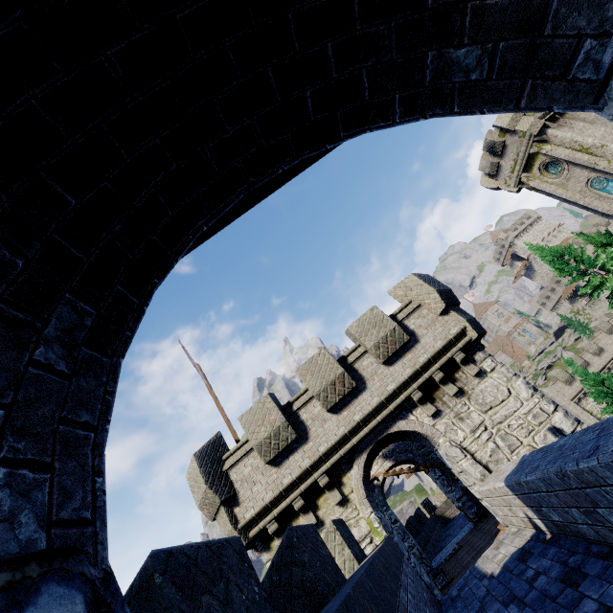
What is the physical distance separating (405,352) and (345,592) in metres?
8.53

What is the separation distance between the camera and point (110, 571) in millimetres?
1034

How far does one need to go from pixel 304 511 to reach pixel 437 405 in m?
5.35

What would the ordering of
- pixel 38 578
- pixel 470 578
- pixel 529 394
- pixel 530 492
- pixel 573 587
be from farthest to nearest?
pixel 529 394
pixel 470 578
pixel 530 492
pixel 573 587
pixel 38 578

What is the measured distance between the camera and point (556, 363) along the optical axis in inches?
2820

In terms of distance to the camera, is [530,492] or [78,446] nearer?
[78,446]

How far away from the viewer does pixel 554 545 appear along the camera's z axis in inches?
210

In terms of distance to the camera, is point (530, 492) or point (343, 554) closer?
point (530, 492)

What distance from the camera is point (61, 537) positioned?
3.09ft

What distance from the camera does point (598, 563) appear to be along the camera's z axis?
3.94 metres

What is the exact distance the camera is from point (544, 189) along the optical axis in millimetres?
28219

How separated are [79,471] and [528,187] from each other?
125ft

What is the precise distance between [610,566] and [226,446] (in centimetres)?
998

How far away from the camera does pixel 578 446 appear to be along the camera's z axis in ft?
12.7

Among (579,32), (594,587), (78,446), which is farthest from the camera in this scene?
(594,587)

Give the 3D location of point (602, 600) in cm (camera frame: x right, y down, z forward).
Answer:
(325, 322, 336)

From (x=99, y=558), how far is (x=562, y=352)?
310ft

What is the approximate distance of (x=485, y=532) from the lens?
11945 mm

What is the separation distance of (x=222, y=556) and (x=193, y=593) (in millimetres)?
586

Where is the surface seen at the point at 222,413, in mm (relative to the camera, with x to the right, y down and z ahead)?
(-3412, 4347, 12477)

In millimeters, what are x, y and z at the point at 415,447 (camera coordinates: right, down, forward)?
(5875, 7634, 16562)

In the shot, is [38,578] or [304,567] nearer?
[38,578]

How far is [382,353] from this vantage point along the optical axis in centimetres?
1063
